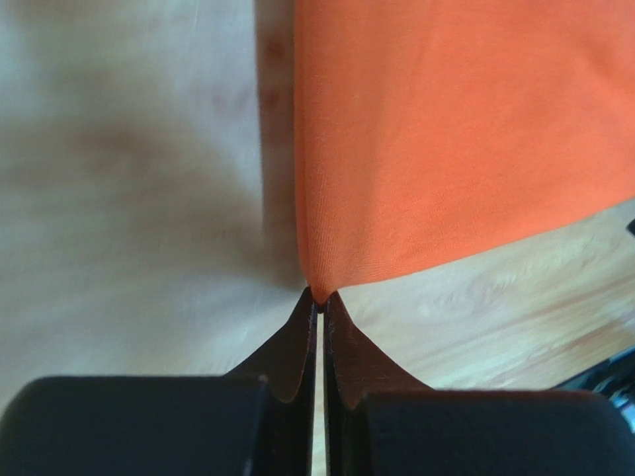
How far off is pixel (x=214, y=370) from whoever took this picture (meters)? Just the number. 0.154
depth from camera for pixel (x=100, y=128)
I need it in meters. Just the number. 0.093
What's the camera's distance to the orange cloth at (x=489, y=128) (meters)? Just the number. 0.146
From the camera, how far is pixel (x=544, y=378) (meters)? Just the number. 0.351
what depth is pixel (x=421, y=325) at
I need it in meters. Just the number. 0.207
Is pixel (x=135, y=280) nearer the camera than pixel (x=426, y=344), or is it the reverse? pixel (x=135, y=280)
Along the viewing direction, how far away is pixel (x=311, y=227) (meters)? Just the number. 0.131
